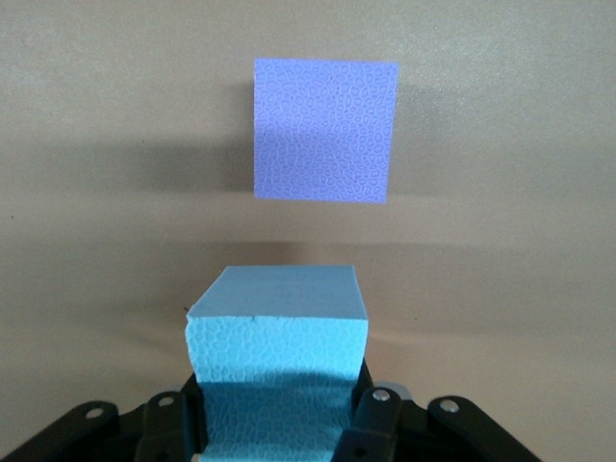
Between the purple block at (325,129) and the blue block at (280,327), what's closest to the camera? Return JSON. Answer: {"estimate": "blue block"}
Ignore everything else; how wide is the purple block at (325,129) (inches)? Roughly is fine. Return JSON. Answer: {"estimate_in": 2}
Give the 3D distance separating the purple block at (325,129) and the blue block at (280,327). In inches, please. Roughly is fine. Return JSON. Answer: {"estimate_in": 3}
